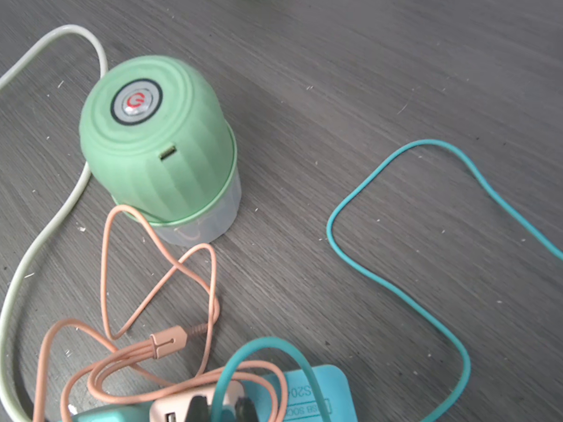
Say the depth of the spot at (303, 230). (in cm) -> Around 24.8 cm.
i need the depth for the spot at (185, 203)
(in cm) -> Around 17.6 cm.
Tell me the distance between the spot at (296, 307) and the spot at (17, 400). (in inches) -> Around 8.6 in.
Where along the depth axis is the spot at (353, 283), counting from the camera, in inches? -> Around 9.1 in.
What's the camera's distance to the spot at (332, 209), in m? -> Around 0.254 m.
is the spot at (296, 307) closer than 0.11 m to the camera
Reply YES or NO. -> NO.
